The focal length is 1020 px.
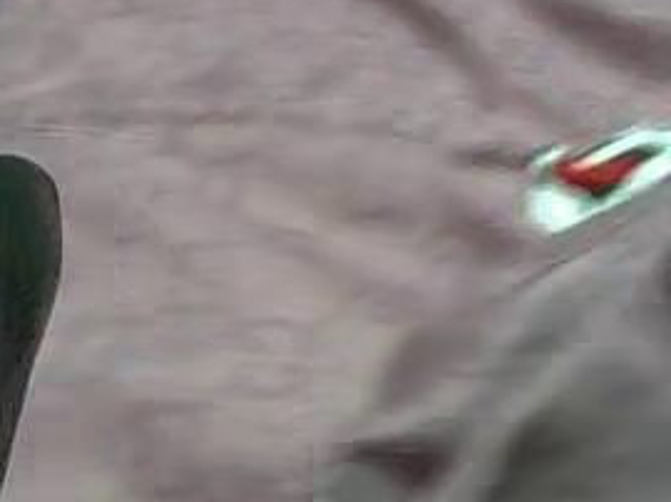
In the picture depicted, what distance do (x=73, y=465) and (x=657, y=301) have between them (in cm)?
10.6

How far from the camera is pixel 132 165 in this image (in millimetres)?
223

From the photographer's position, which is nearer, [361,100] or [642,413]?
[642,413]

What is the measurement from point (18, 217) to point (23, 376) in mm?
16

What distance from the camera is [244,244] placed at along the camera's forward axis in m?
0.202

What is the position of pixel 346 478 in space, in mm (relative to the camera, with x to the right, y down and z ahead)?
(1, 23, 108)

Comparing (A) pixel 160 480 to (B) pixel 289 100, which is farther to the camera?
(B) pixel 289 100

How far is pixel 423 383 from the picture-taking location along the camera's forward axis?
110mm

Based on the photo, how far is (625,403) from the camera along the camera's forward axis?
0.095 meters

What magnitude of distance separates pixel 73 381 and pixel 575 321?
0.107 metres

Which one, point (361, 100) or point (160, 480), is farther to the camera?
point (361, 100)

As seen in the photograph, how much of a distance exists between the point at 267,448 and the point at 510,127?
9.7cm

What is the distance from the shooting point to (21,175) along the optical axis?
0.321 feet

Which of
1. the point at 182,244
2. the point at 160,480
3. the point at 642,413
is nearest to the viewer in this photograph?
the point at 642,413

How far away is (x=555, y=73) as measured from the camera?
0.238 m

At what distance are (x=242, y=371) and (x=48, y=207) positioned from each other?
8.1 cm

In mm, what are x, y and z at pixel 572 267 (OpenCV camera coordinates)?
(25, 2, 110)

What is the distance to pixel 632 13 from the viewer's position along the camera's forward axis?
0.240m

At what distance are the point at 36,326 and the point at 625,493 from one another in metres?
0.058

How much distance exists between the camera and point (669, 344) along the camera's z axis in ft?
0.318

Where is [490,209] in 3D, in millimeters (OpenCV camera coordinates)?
(32, -9, 209)

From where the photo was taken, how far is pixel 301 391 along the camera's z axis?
0.584 feet

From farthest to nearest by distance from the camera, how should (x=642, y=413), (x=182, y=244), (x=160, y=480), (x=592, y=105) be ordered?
1. (x=592, y=105)
2. (x=182, y=244)
3. (x=160, y=480)
4. (x=642, y=413)
